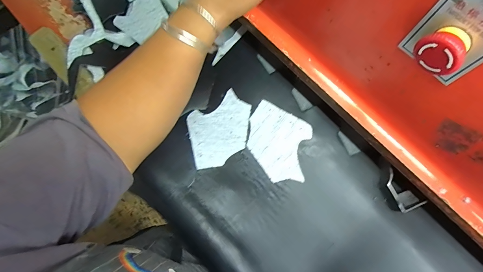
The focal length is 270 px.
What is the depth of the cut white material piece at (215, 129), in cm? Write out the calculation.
Opposite edges: (231, 89), (197, 169)
Physical size ≈ 14.6 cm
Apparent size = √((231 - 197)² + (169 - 89)²) = 87 px
Distance = focal length × physical size / apparent size = 270 × 14.6 / 87 = 45.3 cm
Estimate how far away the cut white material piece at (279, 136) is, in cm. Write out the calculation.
Opposite edges: (273, 104), (273, 183)
Physical size ≈ 13.0 cm
Apparent size = 183 - 104 = 79 px
Distance = focal length × physical size / apparent size = 270 × 13.0 / 79 = 44.4 cm
